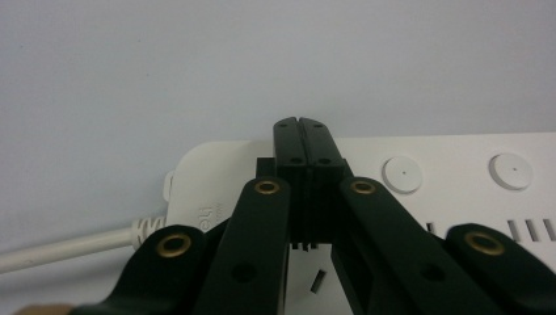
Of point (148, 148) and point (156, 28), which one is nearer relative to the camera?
point (148, 148)

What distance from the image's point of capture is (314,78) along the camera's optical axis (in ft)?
0.539

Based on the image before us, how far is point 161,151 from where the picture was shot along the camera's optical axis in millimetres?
145

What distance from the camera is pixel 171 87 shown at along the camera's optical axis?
16.2 centimetres

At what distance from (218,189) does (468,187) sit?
94 millimetres

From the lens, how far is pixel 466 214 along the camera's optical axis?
10.1 centimetres

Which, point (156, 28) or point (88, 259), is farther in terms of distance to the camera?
point (156, 28)

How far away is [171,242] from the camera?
0.061m

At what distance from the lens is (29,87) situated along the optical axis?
0.534ft

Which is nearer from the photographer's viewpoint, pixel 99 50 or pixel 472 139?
pixel 472 139

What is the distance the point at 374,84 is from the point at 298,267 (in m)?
0.117

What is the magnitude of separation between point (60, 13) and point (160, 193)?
0.153 meters

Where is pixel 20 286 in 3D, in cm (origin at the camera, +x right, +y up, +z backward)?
(-10.6, -5.4, -11.7)

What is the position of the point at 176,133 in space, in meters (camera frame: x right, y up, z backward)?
(-0.053, 0.012, -0.149)

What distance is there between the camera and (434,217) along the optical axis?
0.101 meters

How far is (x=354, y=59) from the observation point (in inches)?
6.71

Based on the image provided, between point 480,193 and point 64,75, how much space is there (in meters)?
0.219

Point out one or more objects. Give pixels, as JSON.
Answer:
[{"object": "white cable", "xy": [64, 247]}]
